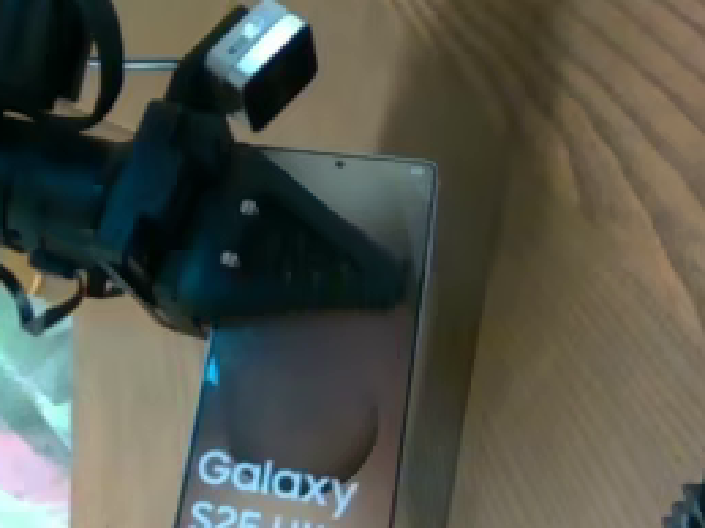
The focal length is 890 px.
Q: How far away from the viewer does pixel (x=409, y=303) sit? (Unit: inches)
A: 13.0 in
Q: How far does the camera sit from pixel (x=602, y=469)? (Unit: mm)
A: 270 mm
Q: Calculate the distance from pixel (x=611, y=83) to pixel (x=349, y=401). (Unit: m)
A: 0.144 m
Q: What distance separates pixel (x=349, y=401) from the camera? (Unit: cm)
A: 32.0 cm
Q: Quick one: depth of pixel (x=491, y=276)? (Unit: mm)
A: 342 mm
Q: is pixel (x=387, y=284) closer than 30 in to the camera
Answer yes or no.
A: yes
